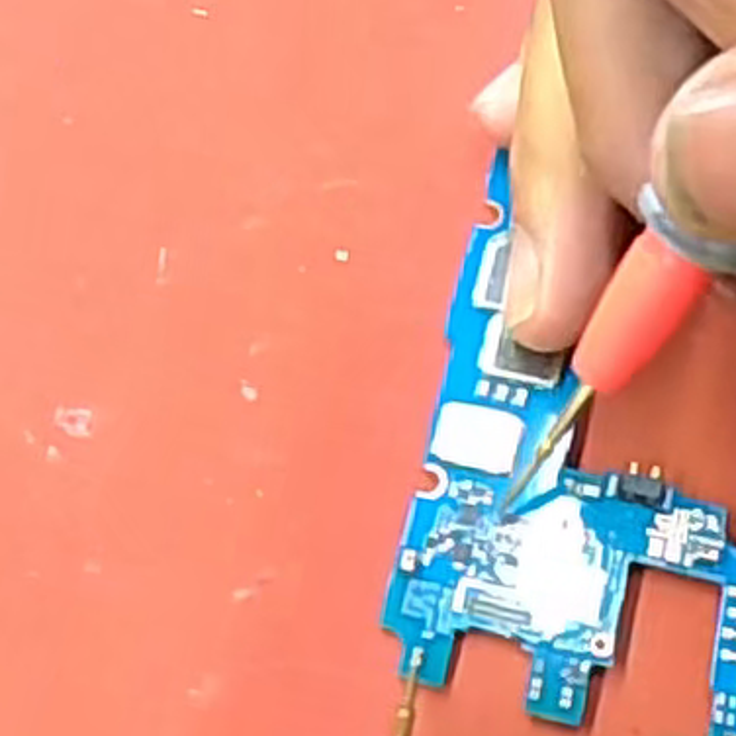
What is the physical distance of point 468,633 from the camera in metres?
0.159

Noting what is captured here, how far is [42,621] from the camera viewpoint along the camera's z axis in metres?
0.163

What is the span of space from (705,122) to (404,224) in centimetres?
6.9

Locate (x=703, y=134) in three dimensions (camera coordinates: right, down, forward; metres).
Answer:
(0.031, -0.021, 0.119)

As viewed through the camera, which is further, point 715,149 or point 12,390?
point 12,390

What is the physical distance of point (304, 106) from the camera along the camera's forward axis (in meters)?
0.194

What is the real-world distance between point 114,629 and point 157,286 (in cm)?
4.7

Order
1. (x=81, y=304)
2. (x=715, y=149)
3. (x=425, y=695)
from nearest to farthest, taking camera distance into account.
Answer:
(x=715, y=149) → (x=425, y=695) → (x=81, y=304)

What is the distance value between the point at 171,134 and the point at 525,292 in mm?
62

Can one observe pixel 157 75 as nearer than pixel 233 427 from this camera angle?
No

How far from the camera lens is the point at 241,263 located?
0.182 meters

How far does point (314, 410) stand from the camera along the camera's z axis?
17.2 cm

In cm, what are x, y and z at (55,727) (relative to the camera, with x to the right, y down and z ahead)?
(-3.6, 4.2, 15.7)

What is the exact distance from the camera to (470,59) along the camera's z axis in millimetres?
195

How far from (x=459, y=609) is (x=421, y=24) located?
91mm

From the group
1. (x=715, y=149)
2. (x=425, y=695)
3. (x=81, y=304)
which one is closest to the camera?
(x=715, y=149)

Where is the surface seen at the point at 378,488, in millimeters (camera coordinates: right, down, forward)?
(1, 15, 167)

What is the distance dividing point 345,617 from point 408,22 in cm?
9.2

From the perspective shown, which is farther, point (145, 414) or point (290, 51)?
point (290, 51)

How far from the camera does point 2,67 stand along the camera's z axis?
0.197 metres

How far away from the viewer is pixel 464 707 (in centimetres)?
15.6

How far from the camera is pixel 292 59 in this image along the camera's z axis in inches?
7.78

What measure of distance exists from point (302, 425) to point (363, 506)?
0.045ft
